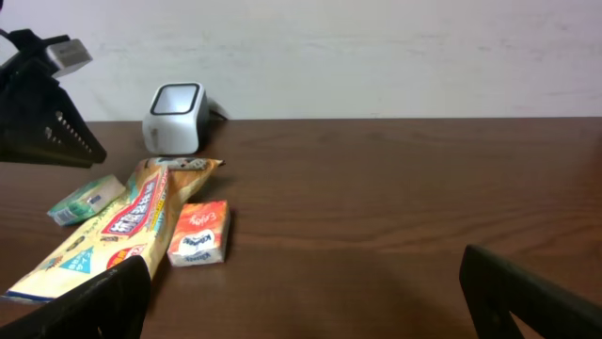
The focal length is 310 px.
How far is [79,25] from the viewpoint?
1.795 feet

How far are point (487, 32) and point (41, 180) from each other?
0.747 metres

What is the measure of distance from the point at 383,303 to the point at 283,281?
9.0 cm

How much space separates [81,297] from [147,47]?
23.46 inches

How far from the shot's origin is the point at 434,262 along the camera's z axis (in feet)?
0.966

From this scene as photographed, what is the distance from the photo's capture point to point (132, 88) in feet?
1.976

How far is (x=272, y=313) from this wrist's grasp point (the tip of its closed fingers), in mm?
184

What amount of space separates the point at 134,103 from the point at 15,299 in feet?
1.421

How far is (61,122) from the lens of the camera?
0.926 ft

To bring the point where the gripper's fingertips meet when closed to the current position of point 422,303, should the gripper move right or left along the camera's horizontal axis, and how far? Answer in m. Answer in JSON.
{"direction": "right", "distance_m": 0.106}

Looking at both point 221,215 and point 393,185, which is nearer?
point 221,215

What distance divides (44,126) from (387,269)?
338 mm

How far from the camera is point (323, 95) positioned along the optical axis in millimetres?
585

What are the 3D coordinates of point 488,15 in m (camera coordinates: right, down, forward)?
(0.314, -0.251, 0.498)

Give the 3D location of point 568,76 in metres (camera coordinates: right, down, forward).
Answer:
(0.482, -0.163, 0.539)

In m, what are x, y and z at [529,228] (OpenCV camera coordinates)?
(0.250, 0.065, 0.328)

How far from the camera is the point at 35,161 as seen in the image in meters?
0.278

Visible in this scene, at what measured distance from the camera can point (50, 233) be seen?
0.353 meters

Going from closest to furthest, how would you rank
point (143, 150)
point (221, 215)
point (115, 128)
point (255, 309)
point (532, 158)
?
point (255, 309) → point (221, 215) → point (532, 158) → point (143, 150) → point (115, 128)

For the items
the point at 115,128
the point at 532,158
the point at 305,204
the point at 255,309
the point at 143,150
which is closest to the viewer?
the point at 255,309

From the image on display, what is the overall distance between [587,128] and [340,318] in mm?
582

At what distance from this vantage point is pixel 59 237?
0.344 meters

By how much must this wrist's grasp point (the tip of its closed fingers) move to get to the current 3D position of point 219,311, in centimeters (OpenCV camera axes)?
(-6.7, 8.7, 16.5)

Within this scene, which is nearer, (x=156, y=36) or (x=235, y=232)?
(x=235, y=232)

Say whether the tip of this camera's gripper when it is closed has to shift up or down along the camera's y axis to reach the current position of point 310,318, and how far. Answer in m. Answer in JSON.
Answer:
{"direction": "down", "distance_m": 0.089}

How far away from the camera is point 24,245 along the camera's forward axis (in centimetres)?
33.6

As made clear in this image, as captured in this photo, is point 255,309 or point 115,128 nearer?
point 255,309
